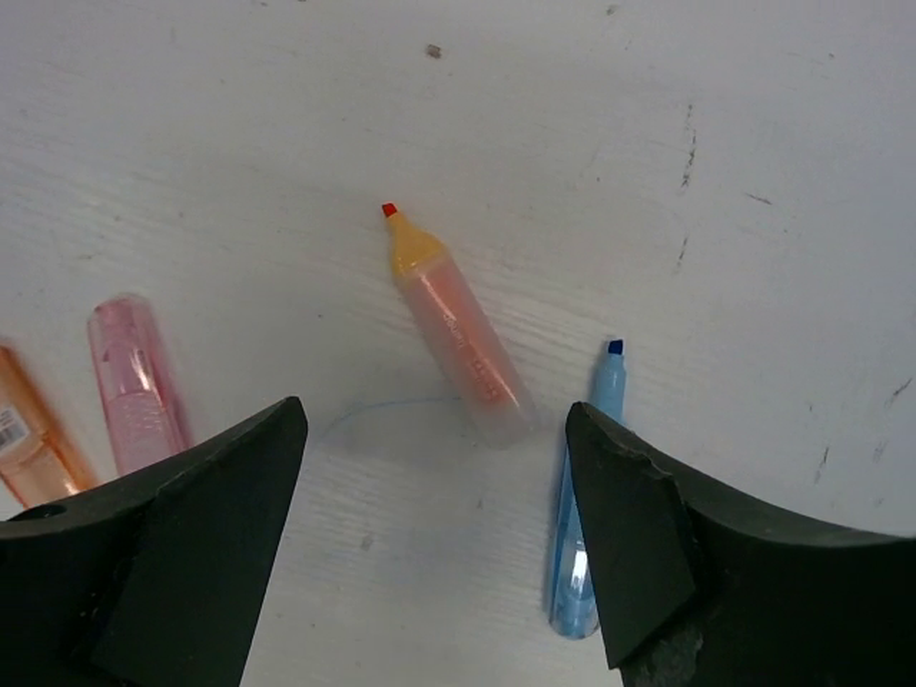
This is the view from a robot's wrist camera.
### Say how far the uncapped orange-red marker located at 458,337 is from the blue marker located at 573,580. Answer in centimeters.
approximately 10.4 centimeters

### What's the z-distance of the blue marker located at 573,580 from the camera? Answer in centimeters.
approximately 21.6 centimeters

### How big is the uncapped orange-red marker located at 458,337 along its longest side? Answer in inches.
approximately 4.1 inches

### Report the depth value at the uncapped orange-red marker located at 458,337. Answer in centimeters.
approximately 21.0 centimeters

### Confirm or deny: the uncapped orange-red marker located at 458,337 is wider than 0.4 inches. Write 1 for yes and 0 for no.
1

